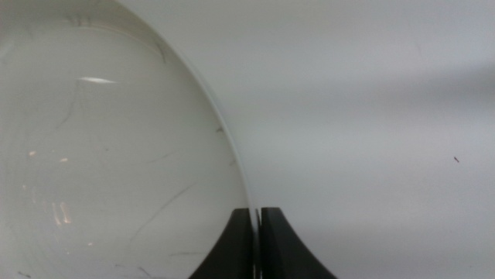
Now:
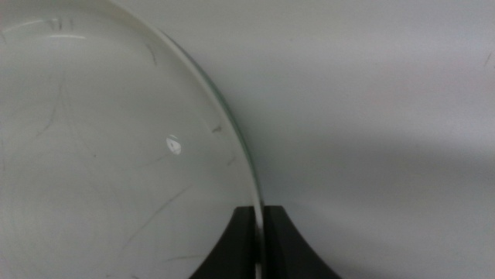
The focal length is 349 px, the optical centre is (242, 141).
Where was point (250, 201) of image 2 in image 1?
moved
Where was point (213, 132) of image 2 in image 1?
moved
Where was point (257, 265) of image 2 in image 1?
on the gripper
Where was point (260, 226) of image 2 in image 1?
on the gripper
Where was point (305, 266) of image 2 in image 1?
on the gripper
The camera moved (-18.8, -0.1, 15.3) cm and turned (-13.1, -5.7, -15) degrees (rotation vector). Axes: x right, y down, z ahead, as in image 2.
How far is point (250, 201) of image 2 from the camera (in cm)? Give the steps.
Match in image 1: it moved, so can't triangulate
Depth by eye ~ 11.6 cm
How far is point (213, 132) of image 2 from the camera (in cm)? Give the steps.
Match in image 1: it moved, so can't triangulate
Depth by eye ~ 11.2 cm
